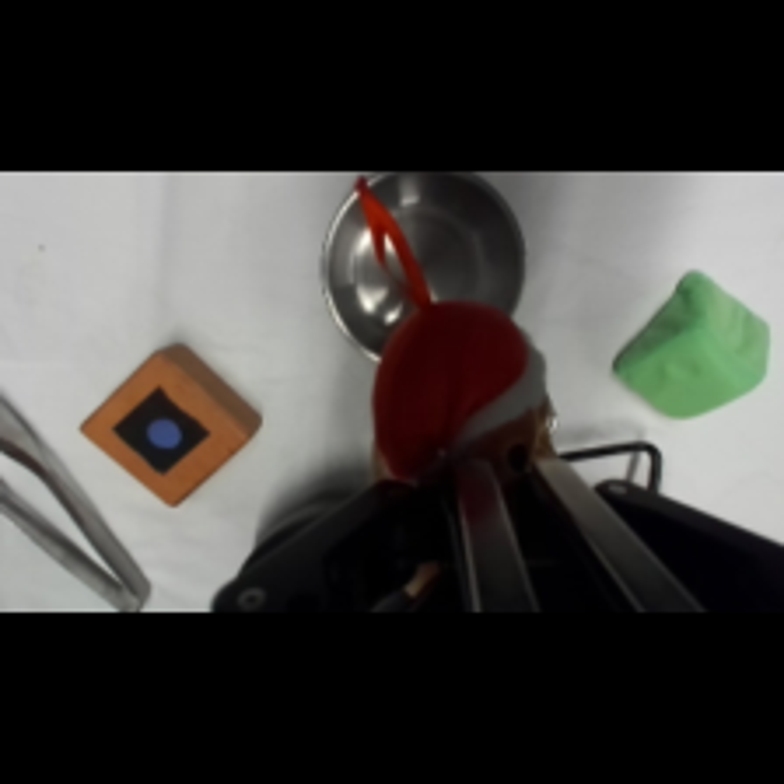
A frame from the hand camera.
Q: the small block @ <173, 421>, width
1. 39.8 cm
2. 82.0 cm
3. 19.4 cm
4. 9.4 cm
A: 4
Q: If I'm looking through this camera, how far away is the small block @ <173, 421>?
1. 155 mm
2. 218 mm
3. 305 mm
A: 3
